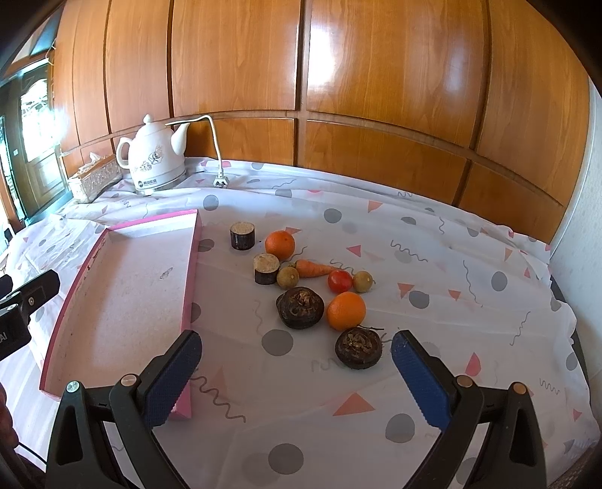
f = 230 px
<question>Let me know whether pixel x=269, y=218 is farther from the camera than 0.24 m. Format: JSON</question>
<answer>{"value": true}</answer>
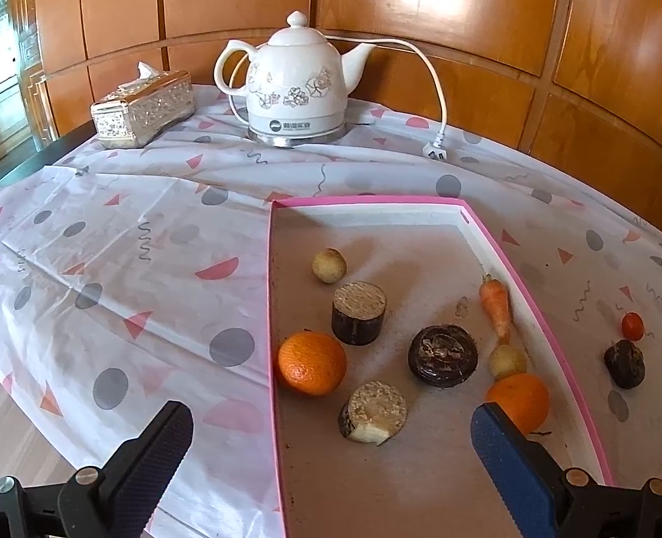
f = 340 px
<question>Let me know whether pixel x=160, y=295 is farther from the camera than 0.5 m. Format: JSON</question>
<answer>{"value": false}</answer>
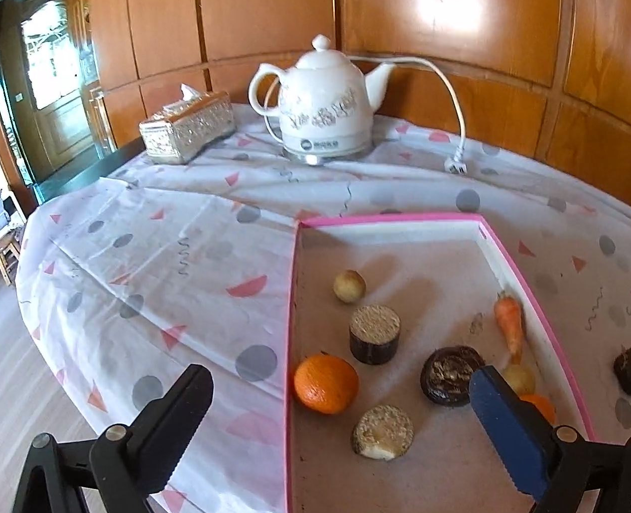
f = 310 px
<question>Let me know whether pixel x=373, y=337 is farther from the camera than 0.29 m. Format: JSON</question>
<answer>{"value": false}</answer>
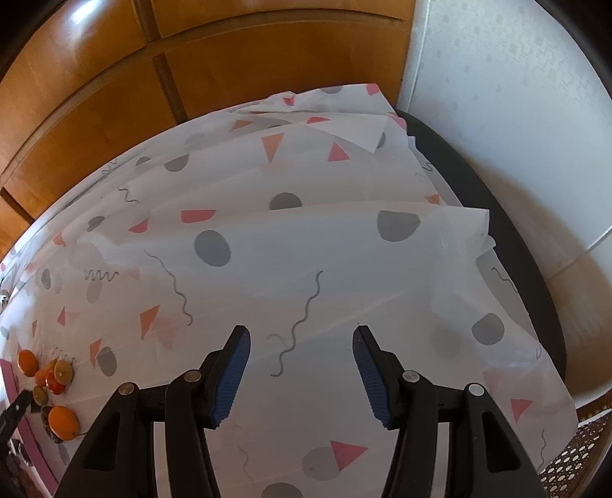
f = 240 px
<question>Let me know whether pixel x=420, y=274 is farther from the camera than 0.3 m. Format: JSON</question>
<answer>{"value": false}</answer>
